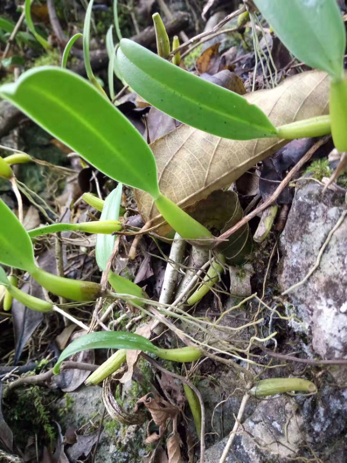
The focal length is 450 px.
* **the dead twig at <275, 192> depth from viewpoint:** 26 centimetres.
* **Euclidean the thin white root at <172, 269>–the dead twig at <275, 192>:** 9 centimetres.
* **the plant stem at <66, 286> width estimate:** 1 centimetre.
